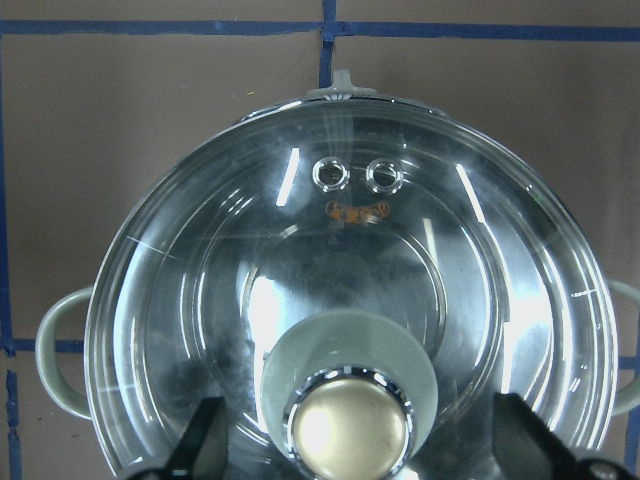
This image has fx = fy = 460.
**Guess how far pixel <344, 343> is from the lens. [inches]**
About 6.4 in

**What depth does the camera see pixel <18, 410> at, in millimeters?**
About 361 mm

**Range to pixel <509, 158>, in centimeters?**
About 20.2 cm

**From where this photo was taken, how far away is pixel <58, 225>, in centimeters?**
About 34.4 cm

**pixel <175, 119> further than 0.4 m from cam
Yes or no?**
No

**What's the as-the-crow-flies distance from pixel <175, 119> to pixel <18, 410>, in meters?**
About 0.260 m

